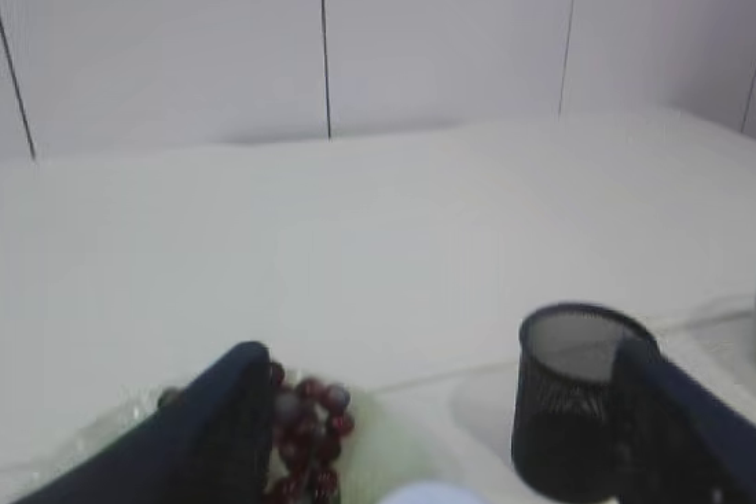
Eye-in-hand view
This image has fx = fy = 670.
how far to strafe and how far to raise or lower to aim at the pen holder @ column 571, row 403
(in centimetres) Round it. 8 cm right, then 18 cm down
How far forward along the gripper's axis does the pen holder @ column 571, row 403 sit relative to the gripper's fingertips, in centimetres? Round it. around 23 cm
